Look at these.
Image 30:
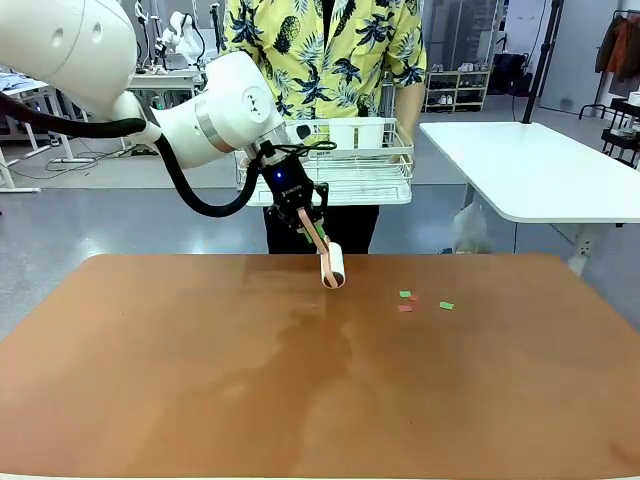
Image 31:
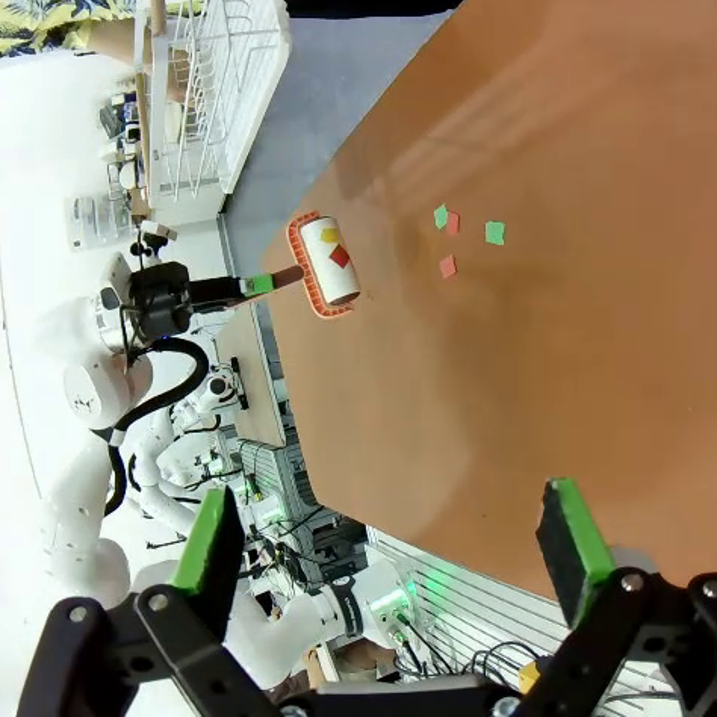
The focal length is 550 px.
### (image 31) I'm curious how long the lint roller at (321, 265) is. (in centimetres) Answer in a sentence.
Along its longest axis, the lint roller at (321, 265) measures 13.6 cm.

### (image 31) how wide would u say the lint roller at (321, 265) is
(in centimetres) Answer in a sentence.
The real width of the lint roller at (321, 265) is roughly 6.0 cm.

